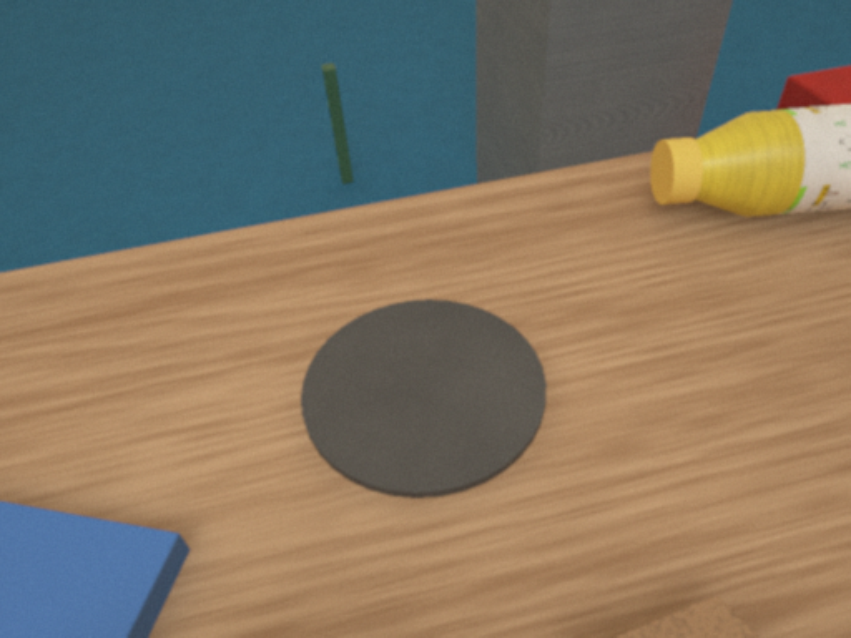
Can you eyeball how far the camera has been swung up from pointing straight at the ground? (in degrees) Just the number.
45
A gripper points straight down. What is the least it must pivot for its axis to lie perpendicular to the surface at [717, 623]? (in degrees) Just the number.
27
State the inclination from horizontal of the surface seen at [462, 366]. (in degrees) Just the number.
0
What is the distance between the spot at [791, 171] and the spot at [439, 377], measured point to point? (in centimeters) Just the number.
18.2
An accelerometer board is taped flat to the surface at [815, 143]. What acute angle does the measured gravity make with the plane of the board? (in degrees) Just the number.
51
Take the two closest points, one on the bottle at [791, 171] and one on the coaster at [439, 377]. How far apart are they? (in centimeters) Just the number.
10.2
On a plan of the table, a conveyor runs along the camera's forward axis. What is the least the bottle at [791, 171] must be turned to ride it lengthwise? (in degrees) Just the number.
90
